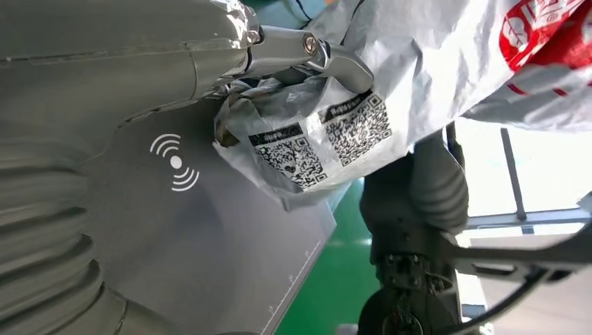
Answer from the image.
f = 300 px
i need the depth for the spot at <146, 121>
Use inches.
11 inches
